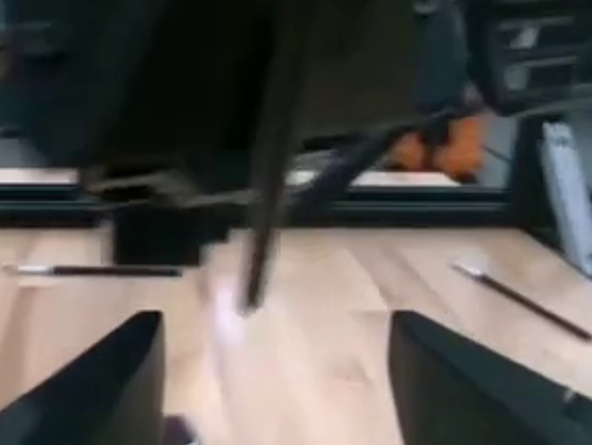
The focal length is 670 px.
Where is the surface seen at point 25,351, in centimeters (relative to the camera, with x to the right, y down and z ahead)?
(-17.1, 8.1, 40.0)

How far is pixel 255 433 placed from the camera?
355 millimetres

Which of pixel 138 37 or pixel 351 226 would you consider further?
pixel 351 226

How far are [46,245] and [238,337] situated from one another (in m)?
0.214

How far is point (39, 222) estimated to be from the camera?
0.586 metres

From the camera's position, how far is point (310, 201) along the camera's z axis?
64.5 cm

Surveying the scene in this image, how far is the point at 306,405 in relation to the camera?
383 millimetres

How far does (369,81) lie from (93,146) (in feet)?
0.136

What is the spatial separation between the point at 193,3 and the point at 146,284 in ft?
1.475

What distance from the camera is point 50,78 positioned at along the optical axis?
84 mm

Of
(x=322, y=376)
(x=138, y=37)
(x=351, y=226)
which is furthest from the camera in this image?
(x=351, y=226)

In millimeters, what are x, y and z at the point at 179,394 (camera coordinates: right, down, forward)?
(-68, 100, 378)

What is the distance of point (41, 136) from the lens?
3.41 inches

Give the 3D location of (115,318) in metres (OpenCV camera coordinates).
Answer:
(-0.126, 0.067, 0.450)

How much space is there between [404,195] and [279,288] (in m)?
0.233

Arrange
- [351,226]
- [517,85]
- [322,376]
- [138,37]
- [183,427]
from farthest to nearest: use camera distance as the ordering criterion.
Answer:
[351,226]
[322,376]
[183,427]
[517,85]
[138,37]

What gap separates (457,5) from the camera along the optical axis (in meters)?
0.135

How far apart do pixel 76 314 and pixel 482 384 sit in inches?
16.26

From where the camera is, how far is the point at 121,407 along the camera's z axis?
7.5cm

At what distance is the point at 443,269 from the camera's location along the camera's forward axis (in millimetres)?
583

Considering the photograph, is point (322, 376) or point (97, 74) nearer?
point (97, 74)

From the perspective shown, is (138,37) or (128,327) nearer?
(138,37)

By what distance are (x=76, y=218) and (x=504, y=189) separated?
0.423 meters
